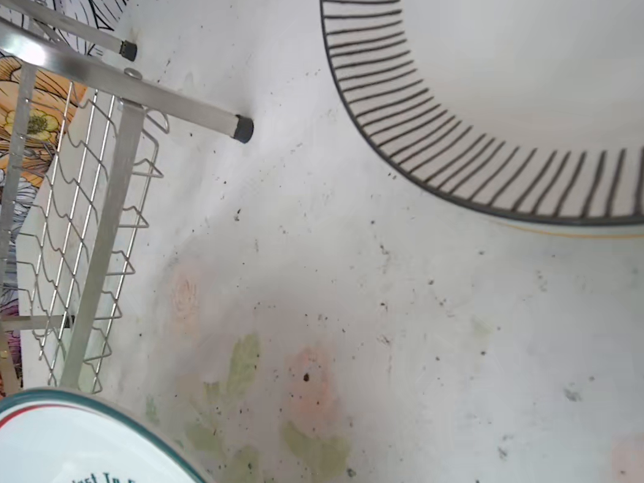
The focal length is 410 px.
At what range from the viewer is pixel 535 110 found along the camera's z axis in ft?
0.48

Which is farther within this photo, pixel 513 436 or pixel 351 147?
pixel 351 147

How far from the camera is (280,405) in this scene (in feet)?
0.80

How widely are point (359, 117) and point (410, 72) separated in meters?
0.03

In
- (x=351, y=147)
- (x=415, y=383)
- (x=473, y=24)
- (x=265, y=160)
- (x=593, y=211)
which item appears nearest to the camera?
(x=593, y=211)

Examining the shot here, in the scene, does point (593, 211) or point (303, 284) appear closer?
point (593, 211)

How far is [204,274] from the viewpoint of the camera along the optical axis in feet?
1.03

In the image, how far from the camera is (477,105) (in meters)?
0.15

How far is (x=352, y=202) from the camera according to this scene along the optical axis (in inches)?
8.89

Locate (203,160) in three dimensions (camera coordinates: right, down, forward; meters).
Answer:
(-0.095, -0.058, 0.331)

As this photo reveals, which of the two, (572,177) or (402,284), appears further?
(402,284)

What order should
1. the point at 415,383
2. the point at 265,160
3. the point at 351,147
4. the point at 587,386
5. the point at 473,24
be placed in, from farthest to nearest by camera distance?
the point at 265,160, the point at 351,147, the point at 415,383, the point at 473,24, the point at 587,386

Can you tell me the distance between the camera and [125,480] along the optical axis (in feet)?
0.52

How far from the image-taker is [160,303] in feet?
1.17

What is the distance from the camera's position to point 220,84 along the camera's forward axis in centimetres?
32.3

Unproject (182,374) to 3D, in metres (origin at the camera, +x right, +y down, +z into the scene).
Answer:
(-0.115, 0.103, 0.324)

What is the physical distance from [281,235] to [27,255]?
2.101 feet

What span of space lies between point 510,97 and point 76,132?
56.3 centimetres

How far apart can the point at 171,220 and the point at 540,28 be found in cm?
29.4

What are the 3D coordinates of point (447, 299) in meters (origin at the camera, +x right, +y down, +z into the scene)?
(0.055, 0.025, 0.184)

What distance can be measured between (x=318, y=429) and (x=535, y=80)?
18.3 cm

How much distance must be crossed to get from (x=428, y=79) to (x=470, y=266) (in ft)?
0.24

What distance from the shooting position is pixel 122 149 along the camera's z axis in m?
0.23
